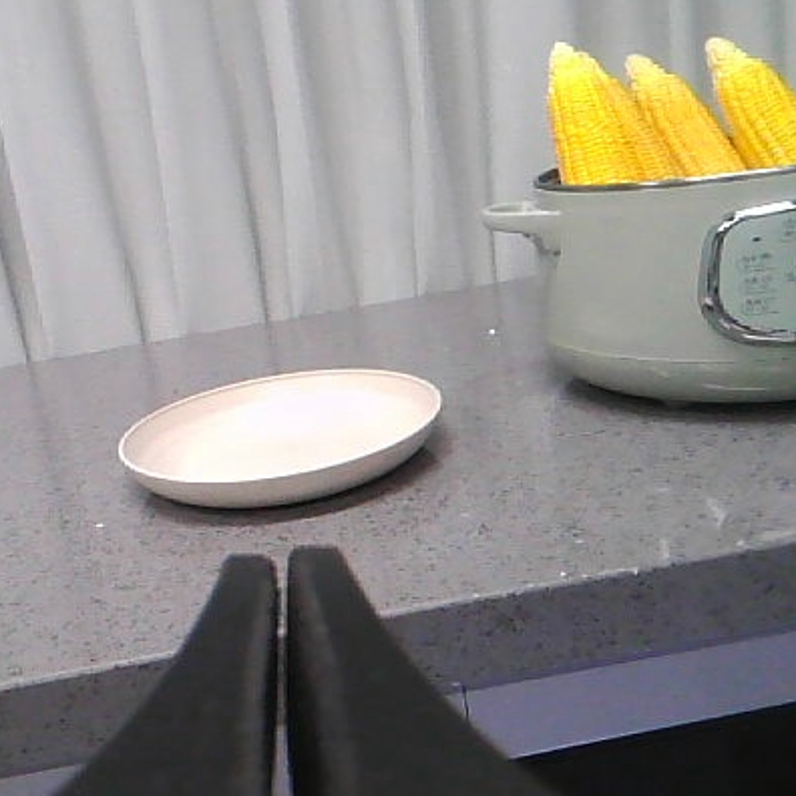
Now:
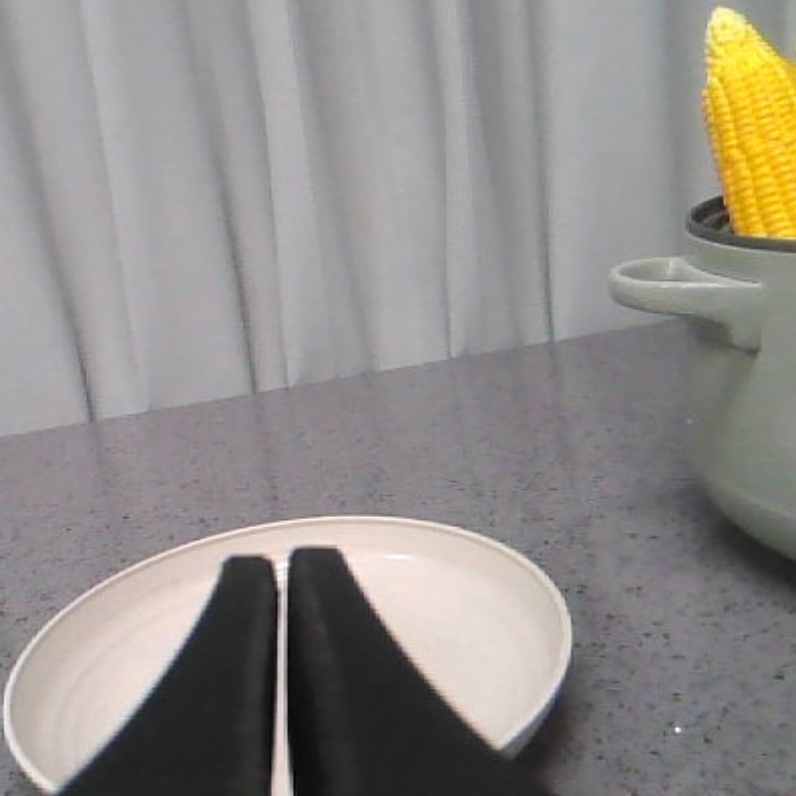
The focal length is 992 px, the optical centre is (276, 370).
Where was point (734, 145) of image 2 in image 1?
[560, 130]
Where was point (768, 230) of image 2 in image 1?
[576, 181]
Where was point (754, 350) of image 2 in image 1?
[558, 252]
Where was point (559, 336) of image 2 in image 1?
[501, 278]
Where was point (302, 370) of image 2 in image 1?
[303, 305]
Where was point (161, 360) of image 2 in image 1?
[196, 297]
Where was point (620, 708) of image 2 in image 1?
[469, 453]
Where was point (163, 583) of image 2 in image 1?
[205, 410]
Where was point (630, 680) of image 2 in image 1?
[479, 442]
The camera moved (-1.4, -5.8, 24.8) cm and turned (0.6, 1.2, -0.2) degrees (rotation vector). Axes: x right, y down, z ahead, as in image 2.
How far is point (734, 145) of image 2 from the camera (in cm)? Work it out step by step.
Same point in image 1: (560, 130)
Lens distortion: small
With the camera's turn undone = (560, 130) rotated by (-0.6, -1.2, 0.2) degrees = (538, 143)
Parallax in x = 538 - 734 = -196 px
Pixels from centre = 538 - 276 = 262 px
Depth = (focal length * move right - pixels from centre * move ahead) / parallax = (992 * (-1.4) - 262 * 24.8) / (-196) = (-1388.8 - 6497.6) / (-196) = -7886.4 / (-196) = 40.2 cm
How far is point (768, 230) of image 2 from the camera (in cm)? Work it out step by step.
Same point in image 1: (576, 181)
Lens distortion: small
With the camera's turn undone = (576, 181) rotated by (-0.6, -1.2, 0.2) degrees = (554, 194)
Parallax in x = 554 - 768 = -214 px
Pixels from centre = 554 - 276 = 278 px
Depth = (focal length * move right - pixels from centre * move ahead) / parallax = (992 * (-1.4) - 278 * 24.8) / (-214) = (-1388.8 - 6894.4) / (-214) = -8283.2 / (-214) = 38.7 cm
